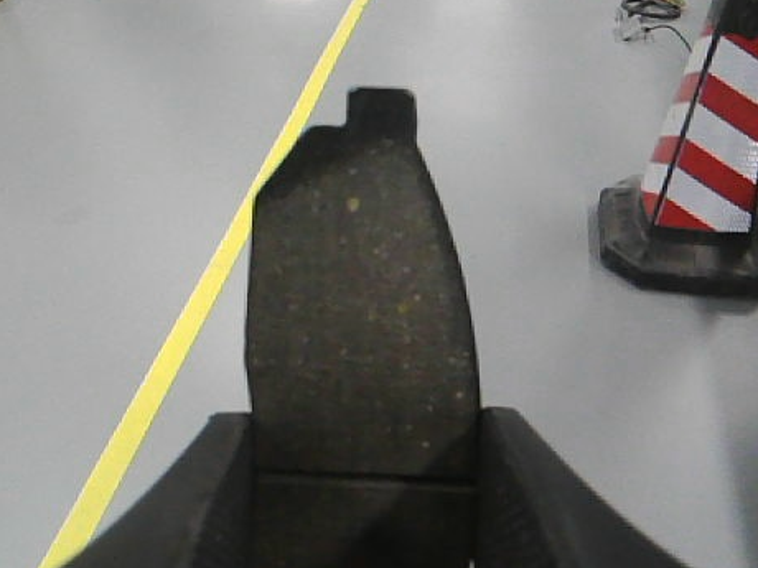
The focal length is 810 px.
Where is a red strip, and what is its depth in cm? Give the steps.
Pixel: (702, 165)
Edge pixels: (682, 152), (755, 201)
Apparent size = √((755 - 682)² + (201 - 152)²) = 88 px
Physical size ≈ 17.3 cm
Distance from the camera = focal length × physical size / apparent size = 810 × 17.3 / 88 = 159.2 cm
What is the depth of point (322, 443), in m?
0.122
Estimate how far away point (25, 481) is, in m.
1.334
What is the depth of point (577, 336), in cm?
156.2
